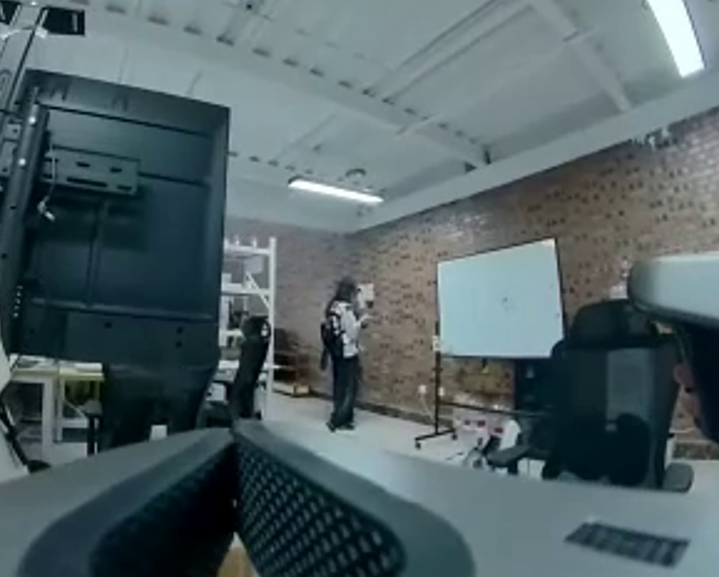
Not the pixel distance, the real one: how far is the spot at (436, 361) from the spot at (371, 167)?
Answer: Roughly 2.52 metres.
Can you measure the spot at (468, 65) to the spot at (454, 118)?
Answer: Roughly 0.87 metres.
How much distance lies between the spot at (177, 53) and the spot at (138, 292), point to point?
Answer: Roughly 2.26 metres.
